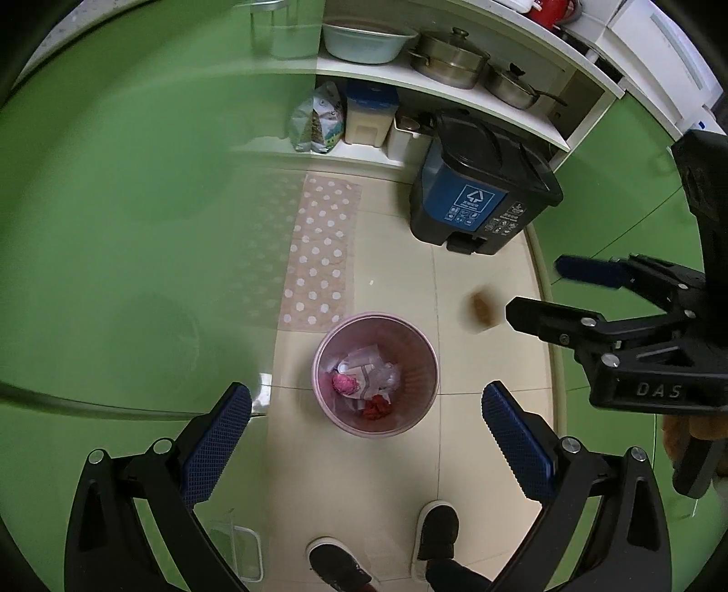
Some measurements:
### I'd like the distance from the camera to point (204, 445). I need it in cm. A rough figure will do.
about 7 cm

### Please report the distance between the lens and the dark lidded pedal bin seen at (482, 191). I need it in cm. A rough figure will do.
about 65 cm

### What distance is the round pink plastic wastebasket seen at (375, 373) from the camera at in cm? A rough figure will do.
about 63 cm

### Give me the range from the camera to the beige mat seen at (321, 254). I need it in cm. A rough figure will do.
about 83 cm

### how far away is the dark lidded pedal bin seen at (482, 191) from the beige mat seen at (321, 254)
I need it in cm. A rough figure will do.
about 50 cm

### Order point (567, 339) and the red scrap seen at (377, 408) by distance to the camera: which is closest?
point (567, 339)

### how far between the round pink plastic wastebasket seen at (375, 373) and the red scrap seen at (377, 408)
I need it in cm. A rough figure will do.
about 9 cm

